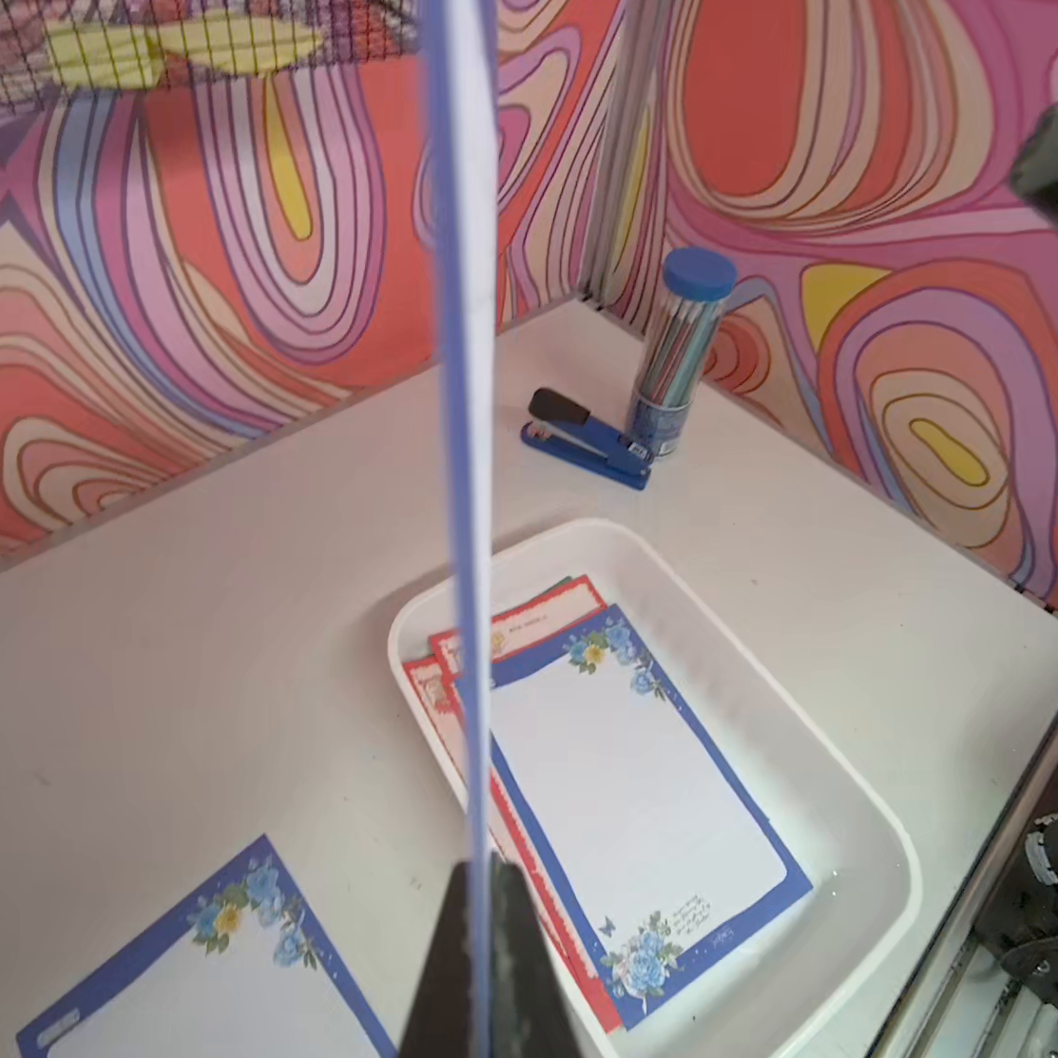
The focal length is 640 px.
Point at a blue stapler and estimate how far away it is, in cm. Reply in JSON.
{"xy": [600, 448], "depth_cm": 70.3}
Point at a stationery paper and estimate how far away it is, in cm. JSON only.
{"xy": [220, 1022], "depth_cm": 39.3}
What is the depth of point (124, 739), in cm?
50.1
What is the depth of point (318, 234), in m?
0.672
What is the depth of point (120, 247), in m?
0.550
